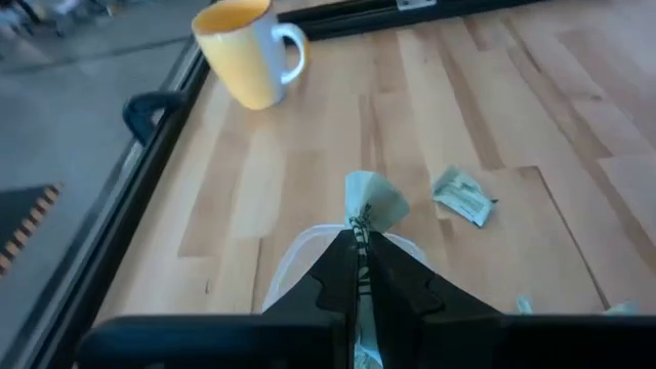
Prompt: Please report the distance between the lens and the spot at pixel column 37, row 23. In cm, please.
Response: 336.0

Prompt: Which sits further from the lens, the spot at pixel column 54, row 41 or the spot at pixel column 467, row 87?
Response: spot at pixel column 54, row 41

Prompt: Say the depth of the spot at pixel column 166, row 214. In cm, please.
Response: 31.6

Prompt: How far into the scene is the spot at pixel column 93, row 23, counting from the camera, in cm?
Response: 348.2

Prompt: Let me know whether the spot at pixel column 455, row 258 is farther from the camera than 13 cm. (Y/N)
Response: Y

